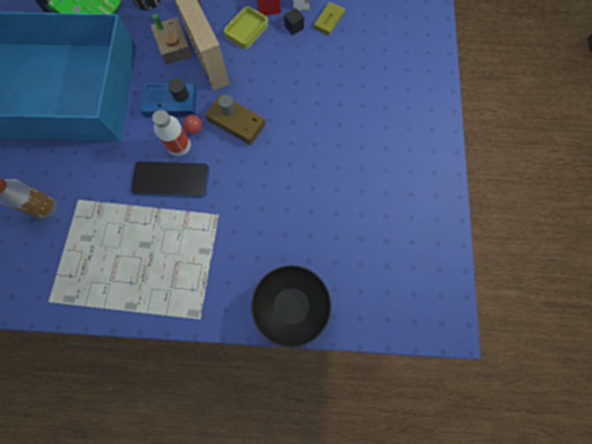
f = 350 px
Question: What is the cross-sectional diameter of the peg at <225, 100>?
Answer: Roughly 0.030 m

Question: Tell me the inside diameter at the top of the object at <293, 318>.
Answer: Roughly 0.139 m

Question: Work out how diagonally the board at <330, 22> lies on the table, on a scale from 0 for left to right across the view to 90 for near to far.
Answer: Roughly 60°

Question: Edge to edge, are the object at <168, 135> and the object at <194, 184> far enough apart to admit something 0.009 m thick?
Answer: Yes

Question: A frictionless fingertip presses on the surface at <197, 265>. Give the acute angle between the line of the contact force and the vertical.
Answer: Roughly 0°

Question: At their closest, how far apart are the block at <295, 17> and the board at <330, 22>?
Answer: Roughly 0.023 m

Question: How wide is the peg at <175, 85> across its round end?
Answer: Roughly 0.036 m

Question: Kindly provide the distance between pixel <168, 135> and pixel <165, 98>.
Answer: Roughly 0.141 m

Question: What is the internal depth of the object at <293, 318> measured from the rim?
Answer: Roughly 0.047 m

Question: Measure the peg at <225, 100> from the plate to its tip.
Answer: Roughly 0.032 m

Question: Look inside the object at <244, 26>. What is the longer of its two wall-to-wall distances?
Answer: Roughly 0.087 m

